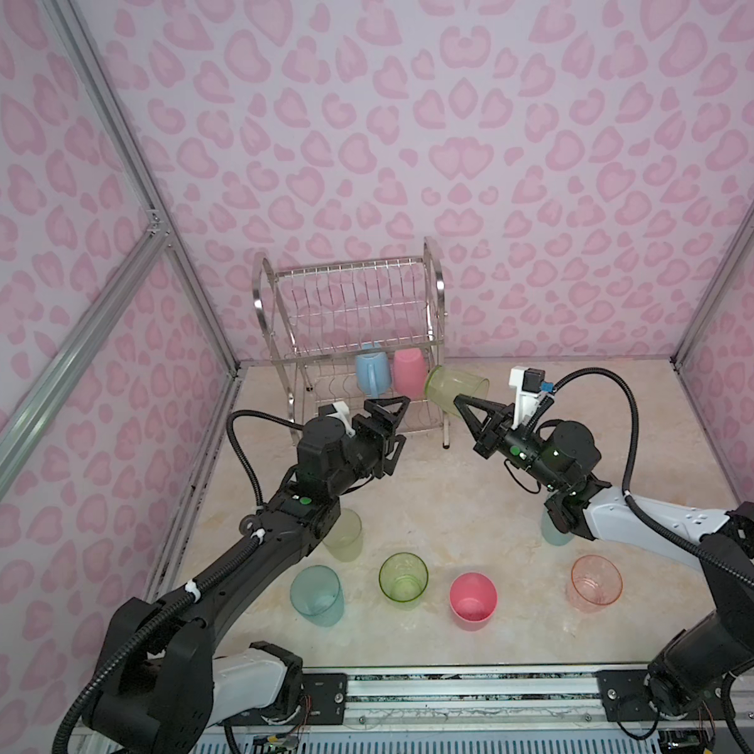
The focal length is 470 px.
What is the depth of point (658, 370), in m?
1.22
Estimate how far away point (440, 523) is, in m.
0.94
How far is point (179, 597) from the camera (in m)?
0.45
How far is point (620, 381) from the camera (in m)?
0.71
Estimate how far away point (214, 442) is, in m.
1.10
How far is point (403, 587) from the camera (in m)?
0.86
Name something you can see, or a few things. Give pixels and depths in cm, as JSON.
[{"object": "clear peach plastic cup", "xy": [594, 582], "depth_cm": 85.8}, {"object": "chrome wire dish rack", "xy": [377, 310], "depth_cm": 117.3}]
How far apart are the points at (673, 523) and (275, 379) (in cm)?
71.6
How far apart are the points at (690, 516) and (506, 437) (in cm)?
26.5
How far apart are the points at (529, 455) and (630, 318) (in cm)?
64.8
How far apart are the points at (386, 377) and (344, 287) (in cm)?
28.6
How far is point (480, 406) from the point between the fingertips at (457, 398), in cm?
4.7
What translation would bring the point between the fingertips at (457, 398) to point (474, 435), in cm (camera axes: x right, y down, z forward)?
2.5, 5.9, -1.9
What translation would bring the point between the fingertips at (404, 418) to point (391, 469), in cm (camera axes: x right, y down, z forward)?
-2.0, 8.4, -2.8
